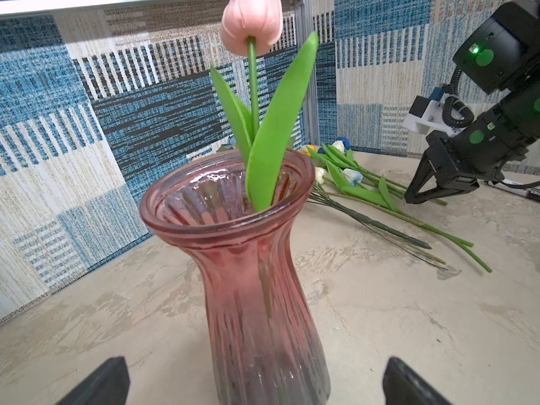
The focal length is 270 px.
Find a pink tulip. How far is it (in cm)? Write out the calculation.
Location: (252, 15)
Opposite edges: (221, 23), (282, 23)
Span in the image = 282 − 221 = 61 px
Actual span ≈ 3.6 cm
Depth = focal length × actual span / span in the image = 270 × 3.6 / 61 = 15.9 cm
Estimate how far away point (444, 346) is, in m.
0.268
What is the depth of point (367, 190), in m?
0.513
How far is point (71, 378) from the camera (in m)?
0.313
